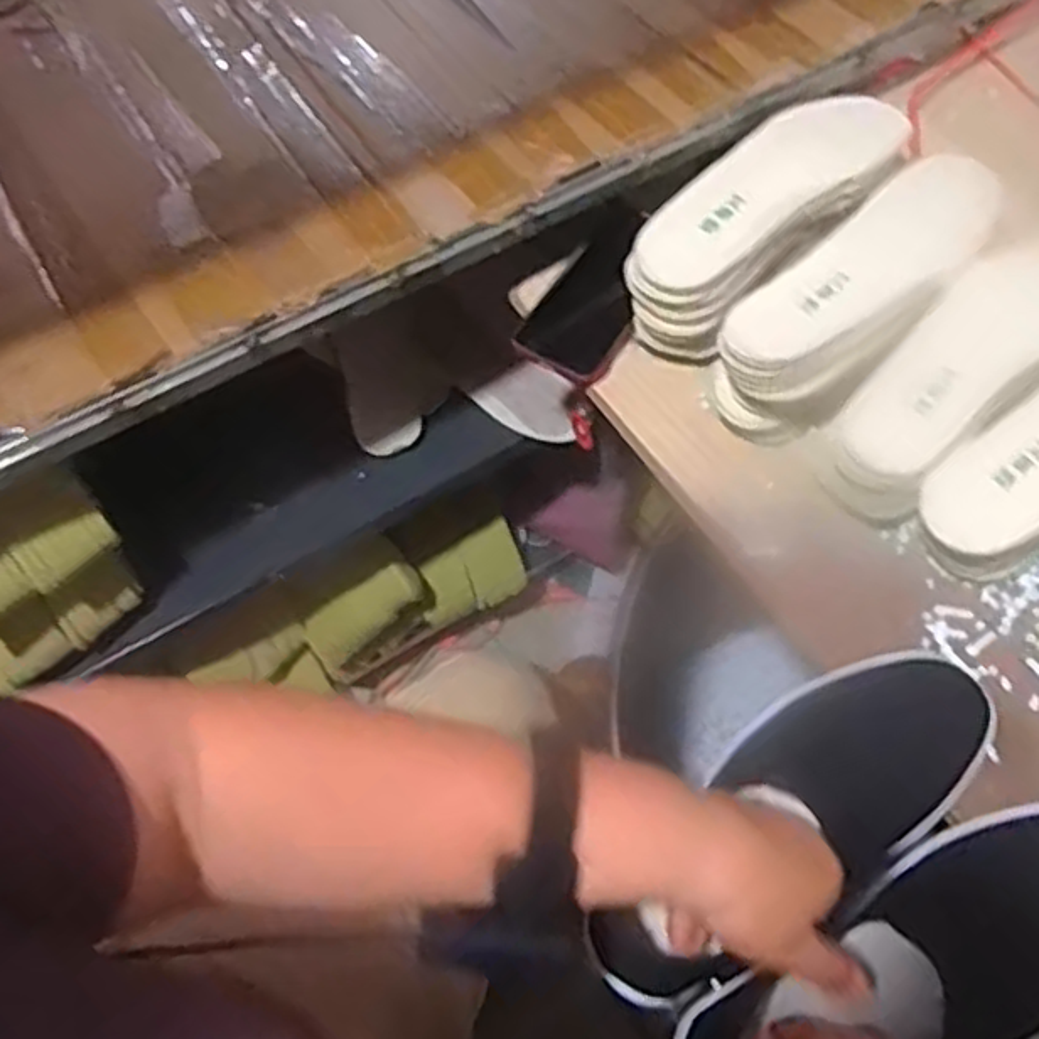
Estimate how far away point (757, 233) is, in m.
0.68
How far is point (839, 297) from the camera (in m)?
0.64
